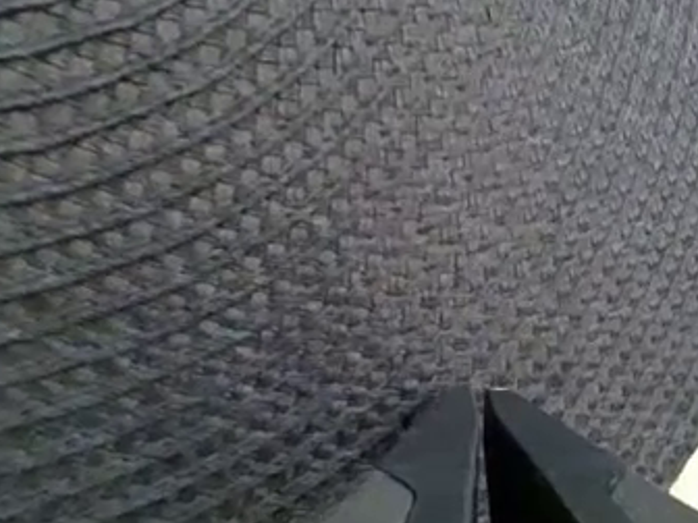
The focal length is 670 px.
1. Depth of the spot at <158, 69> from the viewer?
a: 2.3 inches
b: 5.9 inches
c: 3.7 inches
c: 3.7 inches
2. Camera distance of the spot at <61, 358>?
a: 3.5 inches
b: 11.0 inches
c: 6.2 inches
a: 3.5 inches
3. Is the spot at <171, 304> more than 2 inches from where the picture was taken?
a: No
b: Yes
b: Yes
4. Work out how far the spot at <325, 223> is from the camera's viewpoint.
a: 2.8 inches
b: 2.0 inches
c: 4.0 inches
c: 4.0 inches
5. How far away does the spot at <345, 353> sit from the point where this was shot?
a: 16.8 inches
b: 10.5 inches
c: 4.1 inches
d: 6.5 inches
c: 4.1 inches
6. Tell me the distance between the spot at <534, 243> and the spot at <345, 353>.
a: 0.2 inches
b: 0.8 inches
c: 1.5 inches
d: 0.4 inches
c: 1.5 inches
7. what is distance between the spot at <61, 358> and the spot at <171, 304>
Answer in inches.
0.6 inches
